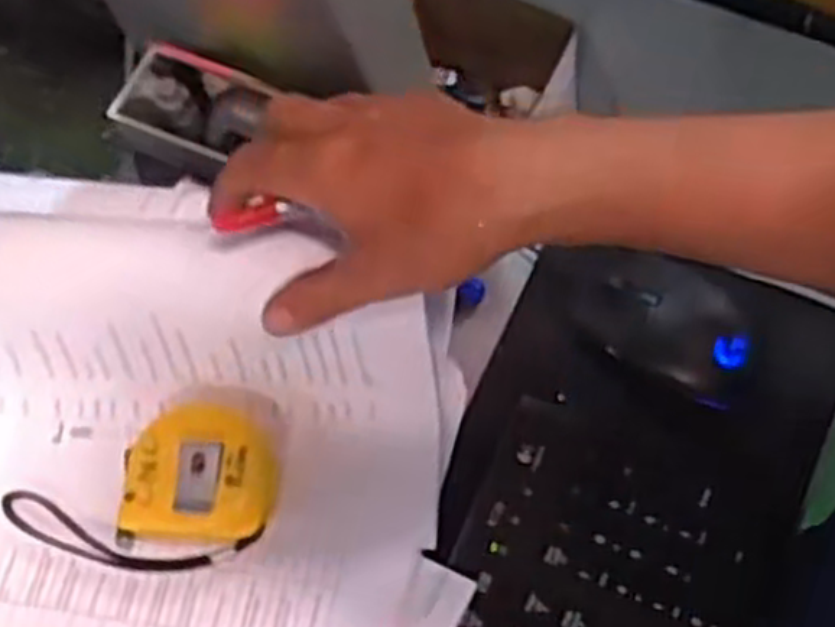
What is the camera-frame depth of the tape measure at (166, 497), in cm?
51.4
